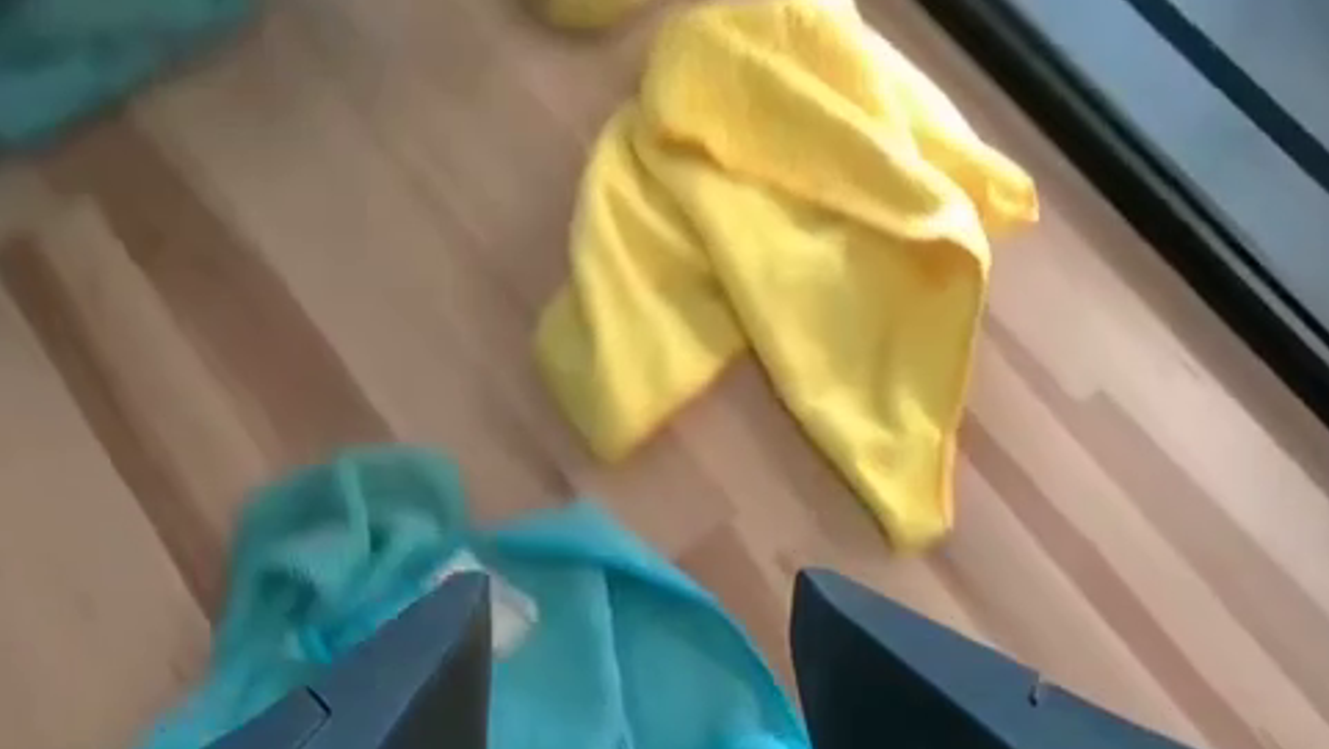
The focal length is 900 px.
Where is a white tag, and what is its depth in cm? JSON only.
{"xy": [512, 606], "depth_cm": 29.5}
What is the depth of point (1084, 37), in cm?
157.8
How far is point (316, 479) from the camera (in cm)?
30.5
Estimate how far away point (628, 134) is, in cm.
36.1
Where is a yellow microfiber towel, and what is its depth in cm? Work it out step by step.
Location: (794, 203)
Opposite edges: (583, 181), (982, 302)
Size in the image = √((982 - 583)² + (302 - 181)²) = 417 px
Real size ≈ 15.7 cm
Depth = focal length · real size / size in the image = 900 · 15.7 / 417 = 33.9 cm
